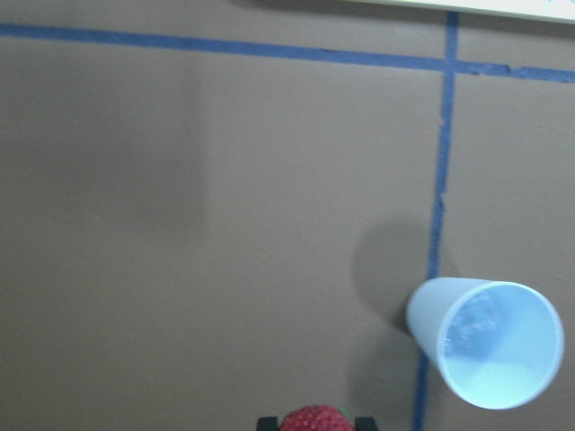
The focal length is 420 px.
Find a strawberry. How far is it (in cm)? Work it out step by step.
Location: (312, 417)
Edge pixels: (284, 417), (345, 417)
Size in pixels = 345 - 284 = 61 px
Physical size: about 2.1 cm
Distance = focal length * physical size / size in pixels = 420 * 2.1 / 61 = 14.5 cm
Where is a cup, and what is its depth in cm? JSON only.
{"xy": [490, 334], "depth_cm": 30.5}
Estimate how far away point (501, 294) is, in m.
0.284
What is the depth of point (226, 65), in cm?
31.5
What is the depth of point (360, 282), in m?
0.326
